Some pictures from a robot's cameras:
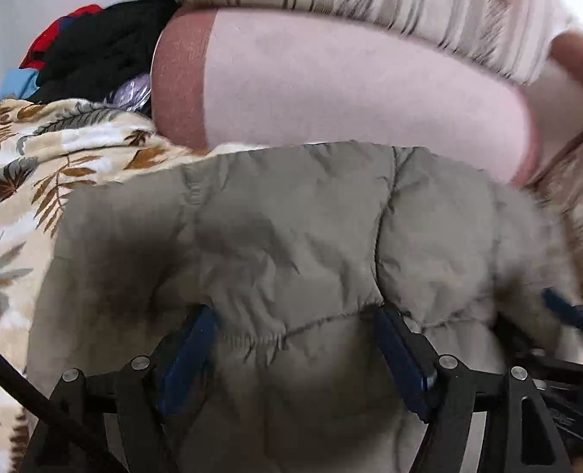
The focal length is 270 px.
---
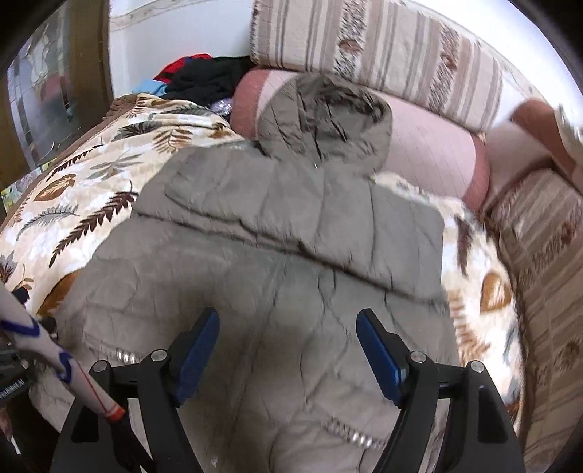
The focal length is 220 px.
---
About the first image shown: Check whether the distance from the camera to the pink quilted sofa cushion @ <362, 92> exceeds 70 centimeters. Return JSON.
{"value": false}

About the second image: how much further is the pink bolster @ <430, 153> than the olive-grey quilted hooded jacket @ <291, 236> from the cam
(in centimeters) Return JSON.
{"value_cm": 20.2}

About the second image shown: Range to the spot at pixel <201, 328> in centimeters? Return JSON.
{"value_cm": 8.9}

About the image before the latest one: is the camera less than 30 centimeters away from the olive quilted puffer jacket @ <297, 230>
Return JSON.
{"value": true}

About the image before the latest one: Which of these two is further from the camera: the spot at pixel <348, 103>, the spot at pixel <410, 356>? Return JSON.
{"value": "spot at pixel <348, 103>"}

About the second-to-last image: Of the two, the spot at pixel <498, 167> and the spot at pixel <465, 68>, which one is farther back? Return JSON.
{"value": "spot at pixel <498, 167>"}

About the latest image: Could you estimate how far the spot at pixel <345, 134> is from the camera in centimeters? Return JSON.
{"value_cm": 44.8}

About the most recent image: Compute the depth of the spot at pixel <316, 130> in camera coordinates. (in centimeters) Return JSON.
{"value_cm": 45.0}

